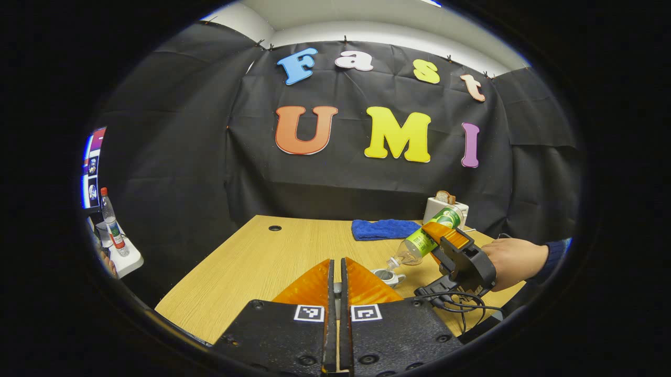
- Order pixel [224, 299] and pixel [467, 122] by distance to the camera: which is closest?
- Of the two, pixel [224, 299] and pixel [467, 122], the one nearest the camera is pixel [224, 299].
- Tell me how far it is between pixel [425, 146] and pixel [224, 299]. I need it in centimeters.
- The direct distance between pixel [425, 146] and pixel [224, 299] works out to 98.1 cm.
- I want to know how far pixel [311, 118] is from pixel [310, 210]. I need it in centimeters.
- The estimated distance from pixel [310, 210] to pixel [311, 118] is 51.5 cm.
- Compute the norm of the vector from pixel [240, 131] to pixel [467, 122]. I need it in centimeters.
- The distance of pixel [240, 131] from pixel [467, 122] is about 125.8 cm.
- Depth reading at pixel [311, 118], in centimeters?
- The camera is separated from pixel [311, 118] by 75.0 cm.
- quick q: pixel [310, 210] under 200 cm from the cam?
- Yes
